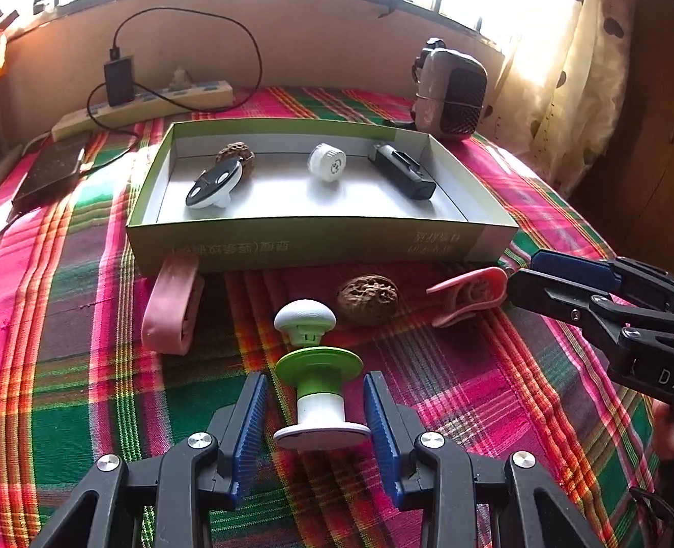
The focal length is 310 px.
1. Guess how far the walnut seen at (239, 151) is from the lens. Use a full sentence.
From the viewpoint of this photo, the walnut seen at (239, 151) is 0.204 m away.
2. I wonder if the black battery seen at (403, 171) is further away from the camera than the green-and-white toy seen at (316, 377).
yes
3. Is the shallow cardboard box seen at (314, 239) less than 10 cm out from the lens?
no
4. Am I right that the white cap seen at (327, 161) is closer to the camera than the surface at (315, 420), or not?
no
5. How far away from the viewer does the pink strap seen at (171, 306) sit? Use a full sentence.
The range from the camera to the pink strap seen at (171, 306) is 0.115 m.
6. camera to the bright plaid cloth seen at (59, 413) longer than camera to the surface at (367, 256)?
no
